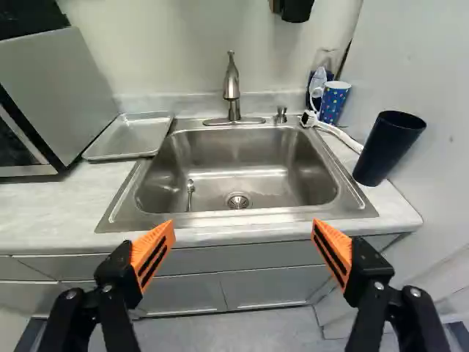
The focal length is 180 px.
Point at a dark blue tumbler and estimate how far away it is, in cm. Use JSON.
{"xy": [388, 148], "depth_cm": 37.2}
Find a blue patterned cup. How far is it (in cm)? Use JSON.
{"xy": [335, 102], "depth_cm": 61.9}
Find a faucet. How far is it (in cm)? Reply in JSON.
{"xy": [232, 86], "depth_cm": 45.6}
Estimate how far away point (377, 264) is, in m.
0.109
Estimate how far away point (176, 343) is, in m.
0.849
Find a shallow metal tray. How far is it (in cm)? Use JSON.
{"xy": [136, 136], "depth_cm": 64.8}
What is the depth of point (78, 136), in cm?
52.2
